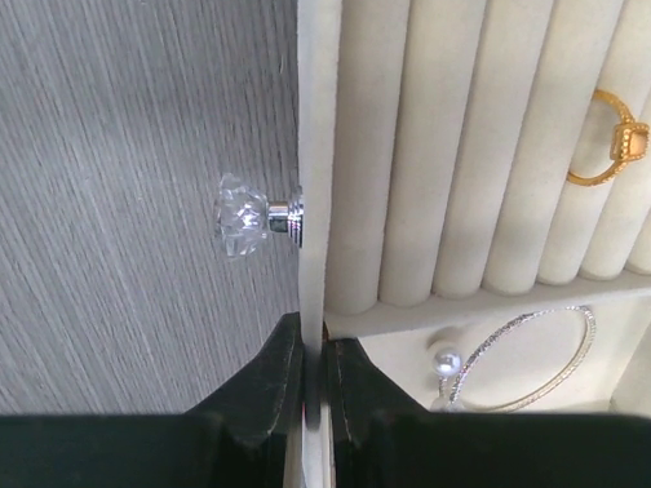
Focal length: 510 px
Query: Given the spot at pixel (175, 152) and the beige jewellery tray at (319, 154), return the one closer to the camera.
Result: beige jewellery tray at (319, 154)
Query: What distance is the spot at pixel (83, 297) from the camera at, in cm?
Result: 21.3
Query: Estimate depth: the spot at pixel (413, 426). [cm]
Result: 3.4
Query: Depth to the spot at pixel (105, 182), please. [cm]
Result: 18.9
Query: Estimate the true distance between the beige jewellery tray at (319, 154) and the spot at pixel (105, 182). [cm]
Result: 11.8
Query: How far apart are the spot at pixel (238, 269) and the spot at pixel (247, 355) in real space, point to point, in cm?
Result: 5.3
